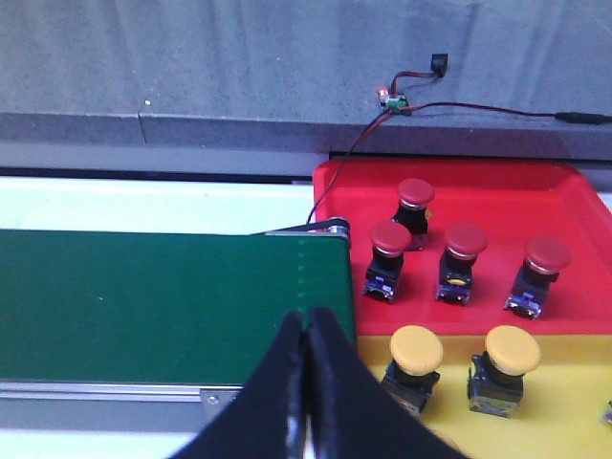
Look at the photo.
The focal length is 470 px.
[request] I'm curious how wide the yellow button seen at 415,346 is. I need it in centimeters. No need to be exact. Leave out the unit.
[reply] 4
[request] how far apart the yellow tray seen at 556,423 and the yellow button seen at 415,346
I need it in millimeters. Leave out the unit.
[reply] 142
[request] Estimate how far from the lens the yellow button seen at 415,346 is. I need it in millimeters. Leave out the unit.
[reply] 337
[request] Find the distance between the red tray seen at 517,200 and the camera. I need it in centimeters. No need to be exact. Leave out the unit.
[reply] 58
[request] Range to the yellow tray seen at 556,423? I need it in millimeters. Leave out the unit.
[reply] 373
